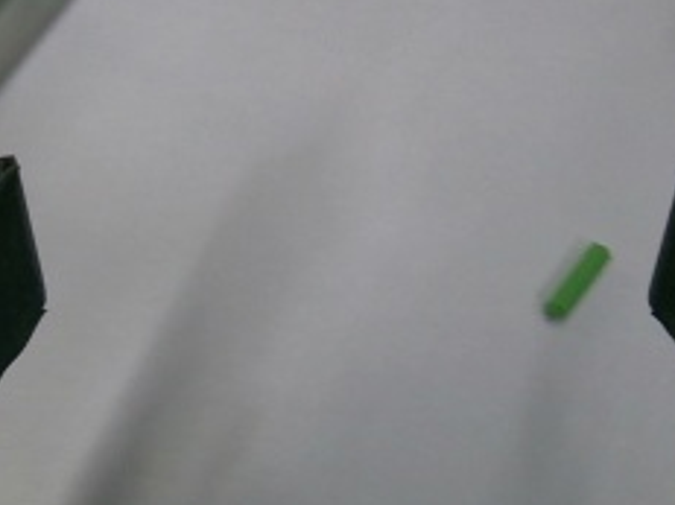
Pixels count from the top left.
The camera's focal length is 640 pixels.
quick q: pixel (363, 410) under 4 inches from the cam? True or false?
False.
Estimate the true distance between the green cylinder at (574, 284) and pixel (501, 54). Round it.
3 inches.
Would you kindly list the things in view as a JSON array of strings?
["small green object", "pale surface", "two dark gripper fingers", "greyish strip in the top left corner"]
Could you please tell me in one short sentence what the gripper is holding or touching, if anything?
The gripper doesn't appear to be holding anything.
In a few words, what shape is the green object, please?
A short, straight stick
